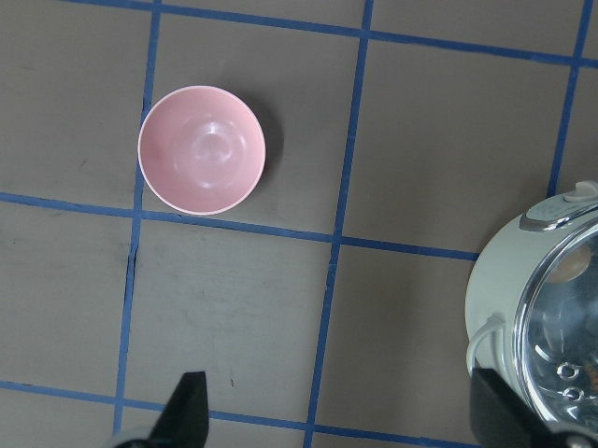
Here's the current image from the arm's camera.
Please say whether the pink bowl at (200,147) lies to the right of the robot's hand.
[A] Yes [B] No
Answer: [B] No
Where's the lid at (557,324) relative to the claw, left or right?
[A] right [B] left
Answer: [A] right
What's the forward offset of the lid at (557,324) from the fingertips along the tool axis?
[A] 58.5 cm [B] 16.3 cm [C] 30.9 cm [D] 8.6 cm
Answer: [C] 30.9 cm
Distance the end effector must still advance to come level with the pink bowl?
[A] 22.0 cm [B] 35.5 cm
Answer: [B] 35.5 cm
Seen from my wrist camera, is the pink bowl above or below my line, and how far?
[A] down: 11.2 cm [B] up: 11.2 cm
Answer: [B] up: 11.2 cm
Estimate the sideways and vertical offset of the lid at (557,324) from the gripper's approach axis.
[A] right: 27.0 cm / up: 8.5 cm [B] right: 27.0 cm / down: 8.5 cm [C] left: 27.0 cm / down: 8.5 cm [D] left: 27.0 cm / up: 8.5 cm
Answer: [B] right: 27.0 cm / down: 8.5 cm
